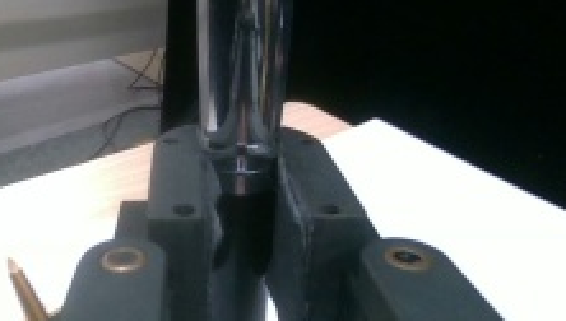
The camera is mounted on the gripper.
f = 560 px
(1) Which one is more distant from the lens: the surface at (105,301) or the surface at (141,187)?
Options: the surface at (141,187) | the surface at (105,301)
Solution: the surface at (141,187)
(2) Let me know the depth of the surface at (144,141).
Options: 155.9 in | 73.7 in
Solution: 73.7 in
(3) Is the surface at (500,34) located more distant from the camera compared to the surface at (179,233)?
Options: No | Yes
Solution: Yes
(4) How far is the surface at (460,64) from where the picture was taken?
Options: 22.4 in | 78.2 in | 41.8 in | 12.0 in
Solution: 41.8 in
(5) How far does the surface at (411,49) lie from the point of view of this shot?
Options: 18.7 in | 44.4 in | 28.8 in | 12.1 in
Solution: 44.4 in
